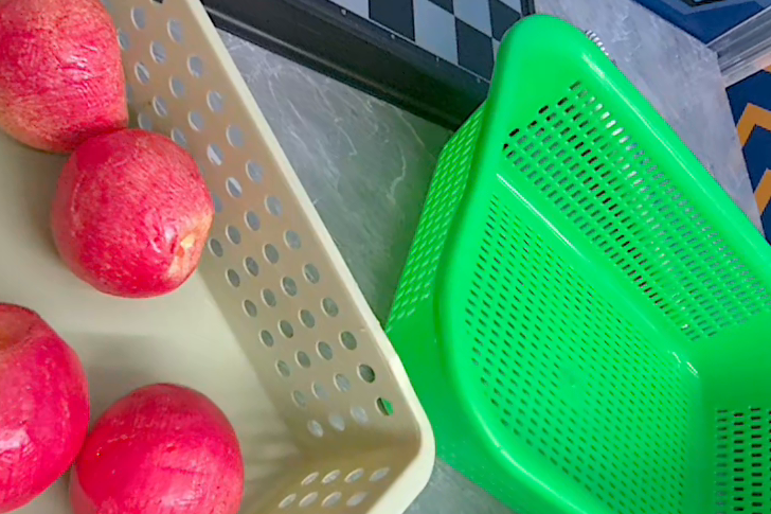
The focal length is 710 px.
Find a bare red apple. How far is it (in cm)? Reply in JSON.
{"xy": [156, 491], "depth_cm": 23.9}
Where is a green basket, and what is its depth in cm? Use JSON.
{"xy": [608, 332], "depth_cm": 52.8}
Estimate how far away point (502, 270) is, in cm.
46.9
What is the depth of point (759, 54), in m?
0.84
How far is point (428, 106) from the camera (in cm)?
45.9
